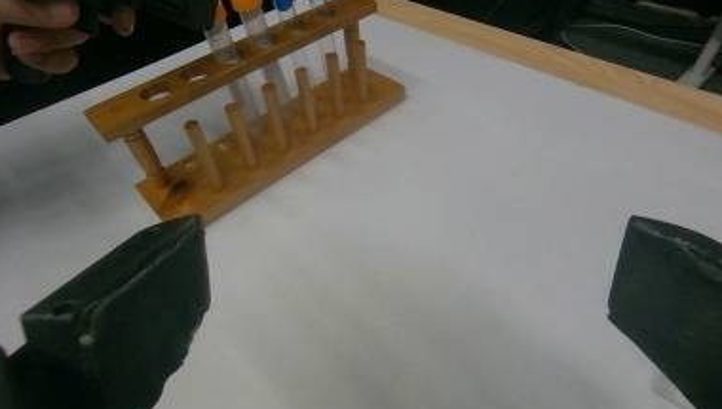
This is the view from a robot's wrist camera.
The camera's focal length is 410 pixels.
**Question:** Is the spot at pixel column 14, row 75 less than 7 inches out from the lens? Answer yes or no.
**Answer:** no

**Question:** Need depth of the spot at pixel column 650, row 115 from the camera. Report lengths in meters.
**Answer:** 0.354 meters

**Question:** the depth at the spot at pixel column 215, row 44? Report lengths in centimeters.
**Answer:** 29.0 centimeters

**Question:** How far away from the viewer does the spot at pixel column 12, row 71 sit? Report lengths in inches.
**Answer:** 11.1 inches

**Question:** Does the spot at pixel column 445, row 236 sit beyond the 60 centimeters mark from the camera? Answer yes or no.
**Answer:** no

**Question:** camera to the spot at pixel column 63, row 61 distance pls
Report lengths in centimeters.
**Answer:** 28.1 centimeters

